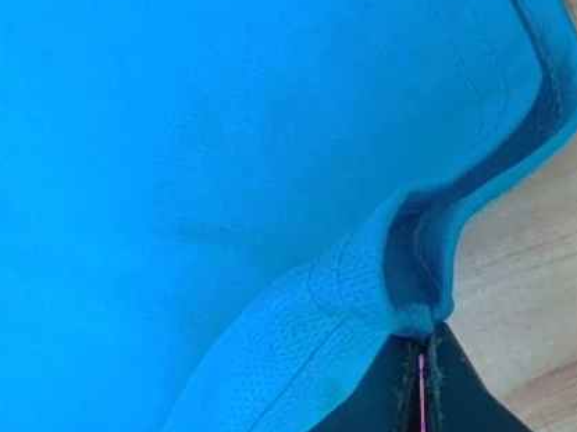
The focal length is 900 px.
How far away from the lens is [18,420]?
0.865ft

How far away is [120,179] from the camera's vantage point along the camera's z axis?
0.234 metres

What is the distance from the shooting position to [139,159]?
0.231 m

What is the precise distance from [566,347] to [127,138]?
12.0 centimetres

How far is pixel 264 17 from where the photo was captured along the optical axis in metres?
0.212

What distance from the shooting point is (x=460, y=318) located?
21.6 centimetres

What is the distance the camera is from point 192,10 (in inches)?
8.53

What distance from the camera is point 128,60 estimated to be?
0.225 m

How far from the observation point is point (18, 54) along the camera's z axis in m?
0.234

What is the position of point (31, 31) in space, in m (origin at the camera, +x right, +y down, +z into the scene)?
(-0.061, -0.045, 0.231)

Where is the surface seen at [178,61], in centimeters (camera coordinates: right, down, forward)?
(-2.5, -3.7, 22.1)

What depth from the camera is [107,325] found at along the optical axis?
0.810 ft

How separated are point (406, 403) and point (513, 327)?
114 millimetres

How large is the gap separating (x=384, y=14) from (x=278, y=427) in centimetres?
10.8

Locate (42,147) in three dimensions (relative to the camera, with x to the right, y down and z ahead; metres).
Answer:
(-0.060, -0.017, 0.239)

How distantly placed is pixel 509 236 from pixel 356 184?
0.126 feet
